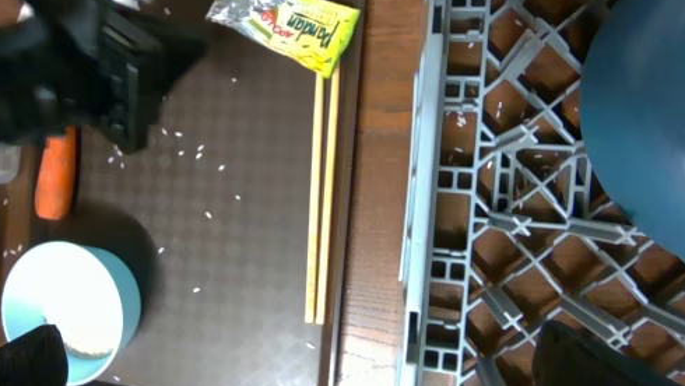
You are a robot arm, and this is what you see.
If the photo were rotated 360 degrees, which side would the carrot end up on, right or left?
left
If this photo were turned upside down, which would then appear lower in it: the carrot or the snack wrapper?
the snack wrapper
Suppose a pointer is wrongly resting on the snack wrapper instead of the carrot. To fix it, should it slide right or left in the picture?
left
